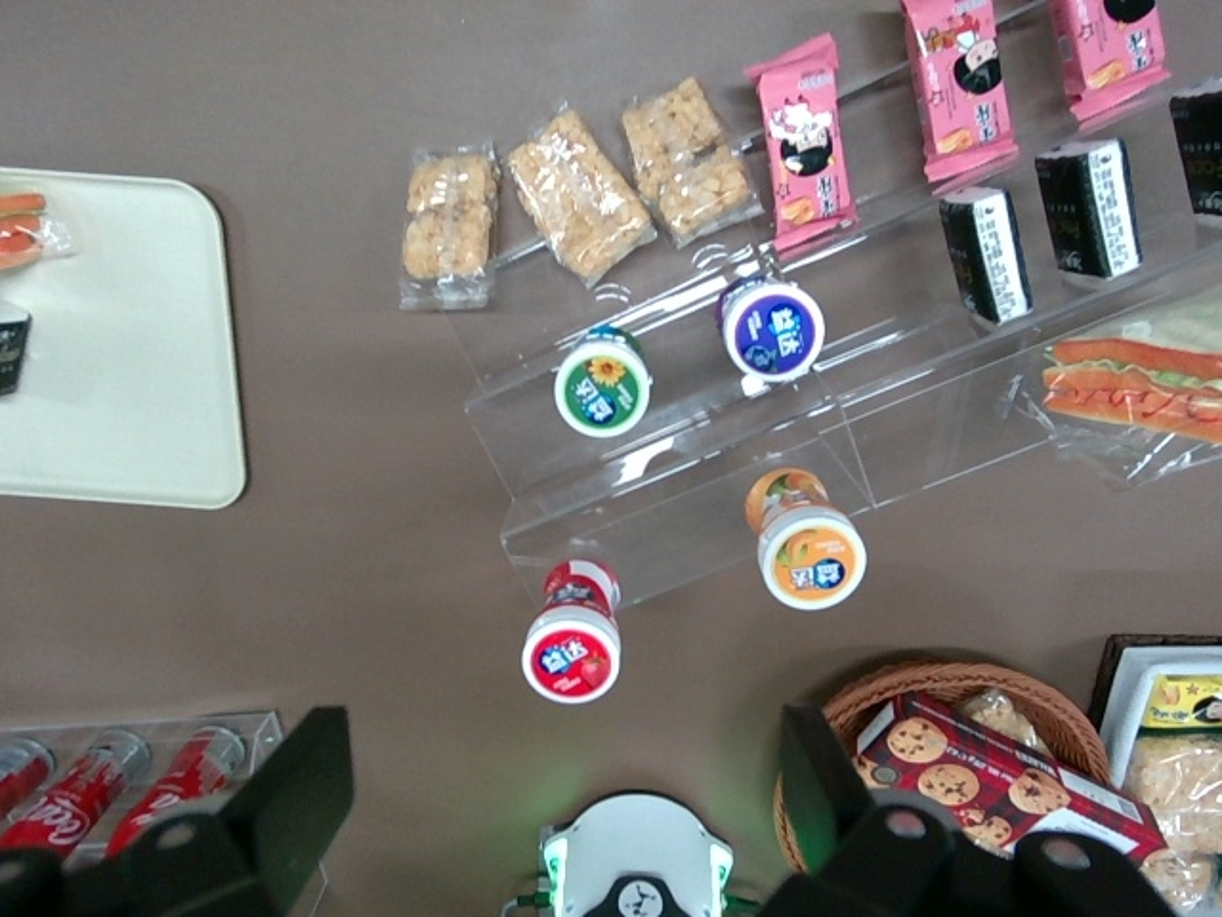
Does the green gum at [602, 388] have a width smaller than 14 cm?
yes
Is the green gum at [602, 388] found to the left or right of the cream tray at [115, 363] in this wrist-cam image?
right
